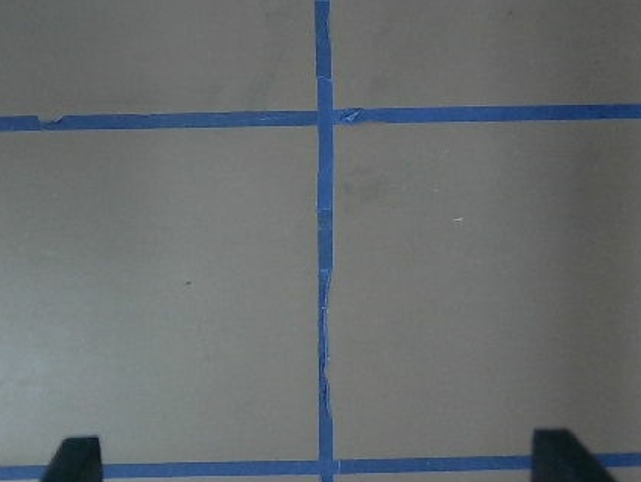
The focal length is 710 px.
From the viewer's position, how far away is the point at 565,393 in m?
0.507

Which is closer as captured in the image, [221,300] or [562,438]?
[562,438]

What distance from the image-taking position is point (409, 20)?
0.459m

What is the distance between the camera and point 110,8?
43.9cm

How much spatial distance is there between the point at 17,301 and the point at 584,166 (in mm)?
389

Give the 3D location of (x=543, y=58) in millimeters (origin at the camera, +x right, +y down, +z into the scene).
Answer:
(146, -120, 472)

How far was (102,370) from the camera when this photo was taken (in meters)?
0.474

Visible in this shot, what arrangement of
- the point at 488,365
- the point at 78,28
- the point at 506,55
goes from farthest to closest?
1. the point at 488,365
2. the point at 506,55
3. the point at 78,28

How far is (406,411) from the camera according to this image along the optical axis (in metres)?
0.498

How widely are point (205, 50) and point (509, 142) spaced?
209 millimetres

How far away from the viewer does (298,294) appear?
479 mm

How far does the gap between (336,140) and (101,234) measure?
168 mm

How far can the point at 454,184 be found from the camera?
0.478m

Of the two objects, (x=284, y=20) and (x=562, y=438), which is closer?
(x=562, y=438)

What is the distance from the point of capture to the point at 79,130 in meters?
0.448

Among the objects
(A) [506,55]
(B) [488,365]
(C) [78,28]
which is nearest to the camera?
(C) [78,28]

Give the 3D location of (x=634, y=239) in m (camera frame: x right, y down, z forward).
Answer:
(0.210, -0.002, 0.496)

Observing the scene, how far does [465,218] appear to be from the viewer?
482mm

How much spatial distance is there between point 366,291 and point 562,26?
0.710 ft

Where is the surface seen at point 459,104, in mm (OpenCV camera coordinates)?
(91, -90, 471)

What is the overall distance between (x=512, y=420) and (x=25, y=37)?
41.6 cm

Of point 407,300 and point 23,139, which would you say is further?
point 407,300

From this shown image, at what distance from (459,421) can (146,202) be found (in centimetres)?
26.0
